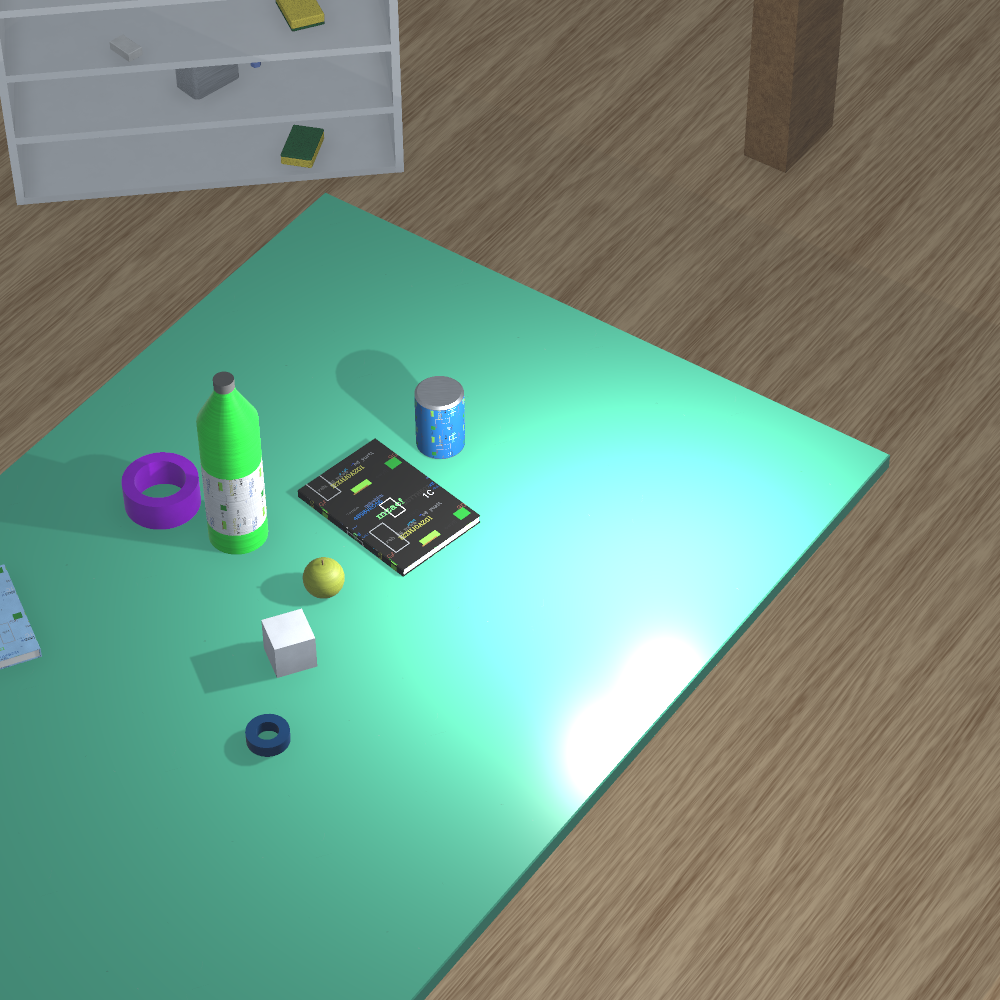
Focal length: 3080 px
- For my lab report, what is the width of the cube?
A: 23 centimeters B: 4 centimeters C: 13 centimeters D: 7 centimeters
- D: 7 centimeters
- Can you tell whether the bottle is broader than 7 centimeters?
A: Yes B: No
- A: Yes
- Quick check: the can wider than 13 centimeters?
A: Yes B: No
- B: No
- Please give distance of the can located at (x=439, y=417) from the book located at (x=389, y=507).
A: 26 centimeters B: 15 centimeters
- B: 15 centimeters
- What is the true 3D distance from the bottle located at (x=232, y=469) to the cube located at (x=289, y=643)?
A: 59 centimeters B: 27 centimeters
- B: 27 centimeters
